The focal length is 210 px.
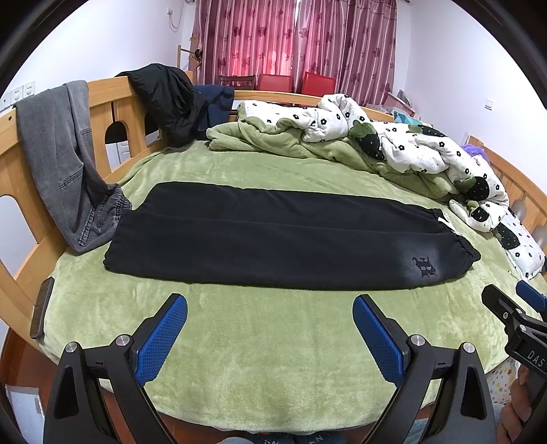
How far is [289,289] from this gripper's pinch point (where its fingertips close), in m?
0.229

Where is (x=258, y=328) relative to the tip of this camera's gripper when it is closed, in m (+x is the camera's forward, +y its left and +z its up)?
(0.158, 0.017, -0.098)

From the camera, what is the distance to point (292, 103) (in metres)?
0.960

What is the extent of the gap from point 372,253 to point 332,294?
0.132 m

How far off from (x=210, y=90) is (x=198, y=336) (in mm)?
1114

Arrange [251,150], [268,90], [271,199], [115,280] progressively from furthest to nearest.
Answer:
[268,90], [251,150], [271,199], [115,280]

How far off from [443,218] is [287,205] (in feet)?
1.767

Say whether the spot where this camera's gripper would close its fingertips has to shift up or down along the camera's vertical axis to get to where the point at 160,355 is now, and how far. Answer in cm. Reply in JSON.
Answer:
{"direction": "down", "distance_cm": 1.8}

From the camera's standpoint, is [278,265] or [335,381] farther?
[278,265]

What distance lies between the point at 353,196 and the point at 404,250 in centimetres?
25.5

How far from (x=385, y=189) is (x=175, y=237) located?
0.727 meters

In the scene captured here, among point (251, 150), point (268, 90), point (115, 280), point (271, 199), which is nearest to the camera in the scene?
point (115, 280)

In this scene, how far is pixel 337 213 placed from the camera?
532 millimetres

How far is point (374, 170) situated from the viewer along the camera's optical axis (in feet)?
2.647

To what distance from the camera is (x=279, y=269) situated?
0.368 meters

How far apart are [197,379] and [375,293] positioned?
13.07 inches

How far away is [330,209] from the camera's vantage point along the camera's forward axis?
0.543m

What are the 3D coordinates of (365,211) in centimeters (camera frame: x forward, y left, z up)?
(55.0, -27.2, 7.5)

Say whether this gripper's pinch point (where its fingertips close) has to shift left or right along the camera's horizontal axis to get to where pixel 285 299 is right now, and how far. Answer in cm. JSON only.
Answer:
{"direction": "right", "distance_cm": 2.6}

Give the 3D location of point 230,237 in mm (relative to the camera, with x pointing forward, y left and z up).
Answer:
(407, 76, 0)

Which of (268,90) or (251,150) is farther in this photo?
(268,90)

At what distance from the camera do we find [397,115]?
33.74 inches

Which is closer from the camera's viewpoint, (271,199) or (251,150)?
(271,199)

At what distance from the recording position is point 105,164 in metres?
0.503

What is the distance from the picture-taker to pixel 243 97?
94.4 cm

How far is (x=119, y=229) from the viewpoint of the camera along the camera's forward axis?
36.0 cm

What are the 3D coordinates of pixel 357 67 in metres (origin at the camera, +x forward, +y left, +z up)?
(1.688, -1.017, 1.977)
